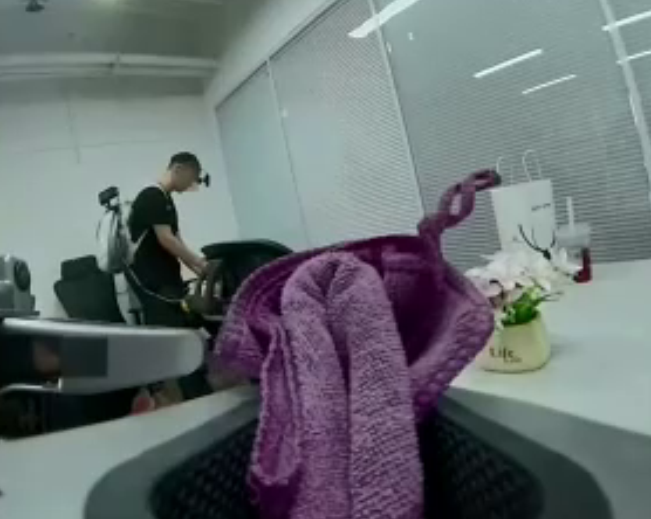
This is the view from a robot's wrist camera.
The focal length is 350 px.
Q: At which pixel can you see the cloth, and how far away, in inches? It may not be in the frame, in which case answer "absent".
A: (345, 356), 3.5 in
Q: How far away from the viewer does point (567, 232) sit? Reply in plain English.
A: Somewhere near 29.5 in.
